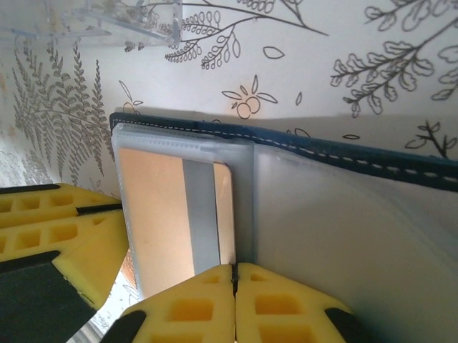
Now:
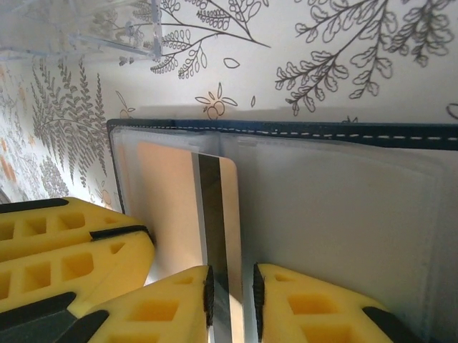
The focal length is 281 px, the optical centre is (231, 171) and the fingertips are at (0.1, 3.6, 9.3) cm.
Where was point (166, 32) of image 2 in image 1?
[188, 14]
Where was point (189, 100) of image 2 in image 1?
[214, 94]
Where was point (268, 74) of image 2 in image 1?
[322, 67]
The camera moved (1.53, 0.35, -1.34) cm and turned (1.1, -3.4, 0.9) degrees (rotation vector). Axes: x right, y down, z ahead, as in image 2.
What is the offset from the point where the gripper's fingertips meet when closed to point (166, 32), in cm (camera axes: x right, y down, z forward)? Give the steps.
Match in image 1: (188, 14)
Lens distortion: small
With the camera's turn undone = (188, 14) rotated by (-1.1, 3.4, -0.9) degrees = (203, 23)
Disparity in x = 203 - 166 = 37 px
Pixels from centre = 203 - 231 = -28 px
Depth = (focal length * move right - pixels from centre * move ahead) / disparity = (281 * 1.53 - (-28) * (-1.34)) / 37 = (429.93 - 37.52) / 37 = 392.41 / 37 = 10.6 cm
Right of the camera = (x - centre x) * depth / focal length = (166 - 231) * 10.6 / 281 = -2.5 cm
Down from the camera = (y - centre y) * depth / focal length = (32 - 171) * 10.6 / 281 = -5.2 cm
From the fingertips = (right, down, depth) - fingertips = (-2.5, -5.2, 10.6) - (0.1, 3.6, 9.3) = (-2.6, -8.8, 1.3) cm
Between the fingers? no
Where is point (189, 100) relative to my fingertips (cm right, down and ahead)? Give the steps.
Match in image 1: (214, 94)
Lens distortion: small
With the camera's turn undone = (214, 94) rotated by (-1.1, 3.4, -0.9) degrees = (230, 100)
Disparity in x = 230 - 189 = 41 px
Pixels from centre = 230 - 231 = -1 px
Depth = (focal length * move right - pixels from centre * move ahead) / disparity = (281 * 1.53 - (-1) * (-1.34)) / 41 = (429.93 - 1.34) / 41 = 428.59 / 41 = 10.5 cm
Right of the camera = (x - centre x) * depth / focal length = (189 - 231) * 10.5 / 281 = -1.6 cm
Down from the camera = (y - centre y) * depth / focal length = (100 - 171) * 10.5 / 281 = -2.7 cm
From the fingertips = (right, down, depth) - fingertips = (-1.6, -2.7, 10.5) - (0.1, 3.6, 9.3) = (-1.7, -6.3, 1.2) cm
Between the fingers? no
